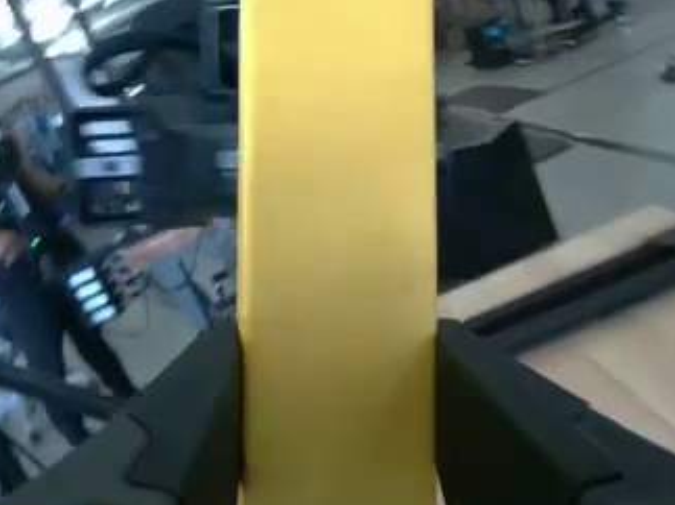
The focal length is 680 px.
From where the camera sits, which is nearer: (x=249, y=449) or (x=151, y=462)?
(x=151, y=462)

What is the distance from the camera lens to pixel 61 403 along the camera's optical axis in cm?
62.6

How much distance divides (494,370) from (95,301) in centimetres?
195.1

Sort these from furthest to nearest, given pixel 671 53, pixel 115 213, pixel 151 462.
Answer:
pixel 671 53 > pixel 115 213 > pixel 151 462

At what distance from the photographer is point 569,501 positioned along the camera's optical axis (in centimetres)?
6.6

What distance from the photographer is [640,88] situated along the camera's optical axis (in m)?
4.457

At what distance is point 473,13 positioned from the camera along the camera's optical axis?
17.779 ft

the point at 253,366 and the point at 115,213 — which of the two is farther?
the point at 115,213

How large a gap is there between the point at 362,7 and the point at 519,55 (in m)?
5.862

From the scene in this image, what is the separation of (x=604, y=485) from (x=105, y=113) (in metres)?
0.292

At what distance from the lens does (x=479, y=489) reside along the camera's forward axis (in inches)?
3.35

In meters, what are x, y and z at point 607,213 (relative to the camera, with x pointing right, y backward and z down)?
(1.132, -2.973, -0.166)

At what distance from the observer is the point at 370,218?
95 millimetres

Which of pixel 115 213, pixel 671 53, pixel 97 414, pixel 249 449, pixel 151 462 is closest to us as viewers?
pixel 151 462

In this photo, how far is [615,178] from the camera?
329.5 centimetres

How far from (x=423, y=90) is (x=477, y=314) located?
671 mm

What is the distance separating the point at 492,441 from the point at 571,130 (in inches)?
174.18

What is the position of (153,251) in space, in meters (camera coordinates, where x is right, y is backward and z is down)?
(-0.521, -1.878, -0.003)

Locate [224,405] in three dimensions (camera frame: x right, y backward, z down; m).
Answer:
(-0.013, -0.078, 0.018)

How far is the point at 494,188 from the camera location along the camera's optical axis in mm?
2533

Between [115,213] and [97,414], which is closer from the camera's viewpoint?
[115,213]

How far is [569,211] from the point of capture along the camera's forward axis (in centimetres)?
314.9

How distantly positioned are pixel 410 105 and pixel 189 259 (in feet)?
6.090
